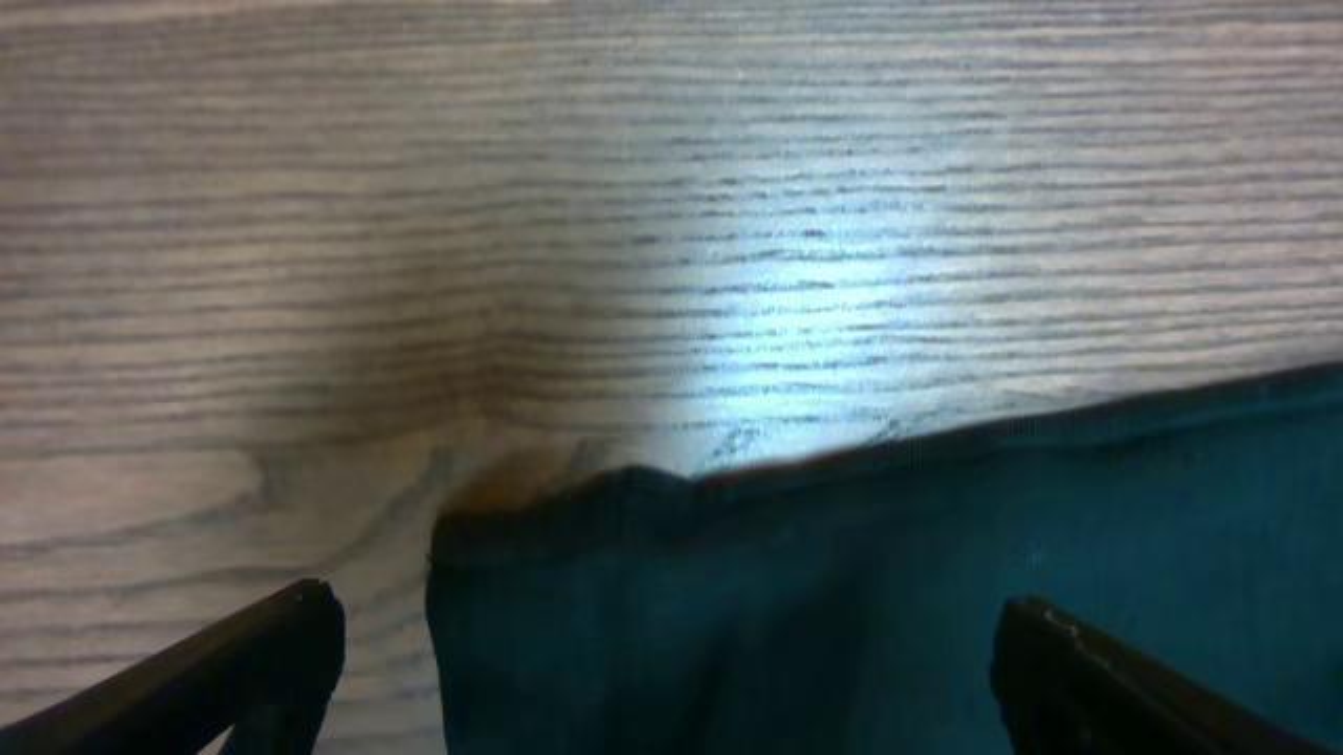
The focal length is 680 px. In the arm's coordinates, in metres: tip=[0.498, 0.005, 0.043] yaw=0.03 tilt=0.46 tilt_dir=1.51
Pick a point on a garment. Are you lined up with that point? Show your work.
Garment: at (739, 611)
Going straight down, the gripper lands at: (659, 538)
Gap right in the picture ≈ 0.018 m
Gap up in the picture ≈ -0.017 m
Picture right, in the arm's axes = (cos(yaw), sin(yaw)) = (cos(0.03), sin(0.03)) = (1.000, 0.030)
Picture up, in the arm's axes = (-sin(yaw), cos(yaw)) = (-0.030, 1.000)
Move = gap right × picture right + gap up × picture up = 0.018 × (1.000, 0.030) + (-0.017) × (-0.030, 1.000) = (0.019, -0.016) m
Target = tip + move = (0.498, 0.005) + (0.019, -0.016) = (0.517, -0.011) m
Length of the move = √(0.019² + (-0.016)²) = 0.025 m
Lined up (within 0.02 m)? 0.025 ≥ 0.02, so no
